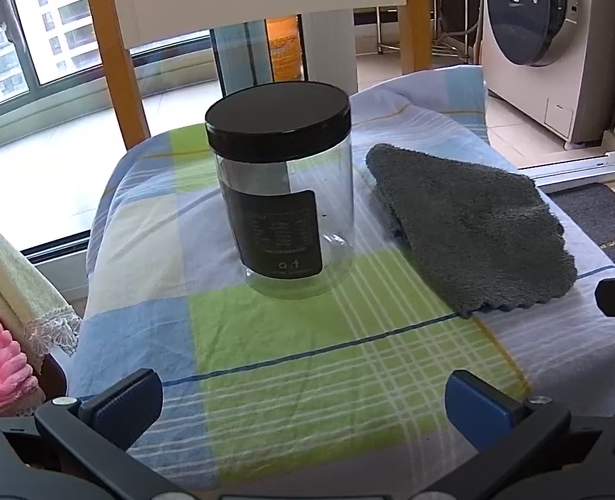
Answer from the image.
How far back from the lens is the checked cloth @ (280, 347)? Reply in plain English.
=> The checked cloth @ (280, 347) appears at a camera distance of 10.2 in.
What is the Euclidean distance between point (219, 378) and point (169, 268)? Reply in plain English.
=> From point (219, 378) to point (169, 268) it is 4.5 in.
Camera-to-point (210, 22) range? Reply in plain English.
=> Relative to the camera, point (210, 22) sits at a depth of 16.7 in.
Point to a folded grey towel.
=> (471, 222)
